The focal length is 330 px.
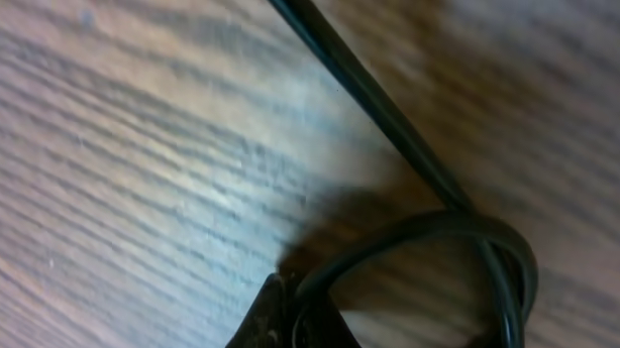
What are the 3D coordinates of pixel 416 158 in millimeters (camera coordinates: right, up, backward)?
(25, 4, -77)

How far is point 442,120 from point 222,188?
0.060 m

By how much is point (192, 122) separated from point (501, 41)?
76 mm

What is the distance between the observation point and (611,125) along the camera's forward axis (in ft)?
0.230

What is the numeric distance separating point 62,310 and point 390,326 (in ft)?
0.407

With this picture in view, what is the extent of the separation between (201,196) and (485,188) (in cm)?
7.6

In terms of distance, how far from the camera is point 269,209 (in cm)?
9.2

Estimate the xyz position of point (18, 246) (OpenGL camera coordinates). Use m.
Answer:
(-0.108, -0.027, -0.118)

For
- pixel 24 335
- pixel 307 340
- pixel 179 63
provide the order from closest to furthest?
pixel 307 340, pixel 179 63, pixel 24 335

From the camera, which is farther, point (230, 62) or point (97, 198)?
point (97, 198)

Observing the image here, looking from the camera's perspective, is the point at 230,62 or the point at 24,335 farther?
the point at 24,335

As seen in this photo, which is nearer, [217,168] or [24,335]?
[217,168]

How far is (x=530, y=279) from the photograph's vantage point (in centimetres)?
8.1

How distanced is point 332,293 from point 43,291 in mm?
114

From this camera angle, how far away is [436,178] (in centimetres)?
7.7

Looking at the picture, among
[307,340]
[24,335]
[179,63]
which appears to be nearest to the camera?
[307,340]

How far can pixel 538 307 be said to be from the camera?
8.6 cm

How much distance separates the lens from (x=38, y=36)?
3.51 inches

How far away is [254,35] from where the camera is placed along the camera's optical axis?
0.256 feet

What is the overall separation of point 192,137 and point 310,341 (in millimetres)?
60

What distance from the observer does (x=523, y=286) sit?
0.270 feet

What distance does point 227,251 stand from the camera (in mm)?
100

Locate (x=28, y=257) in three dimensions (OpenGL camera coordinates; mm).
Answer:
(-105, -31, -119)
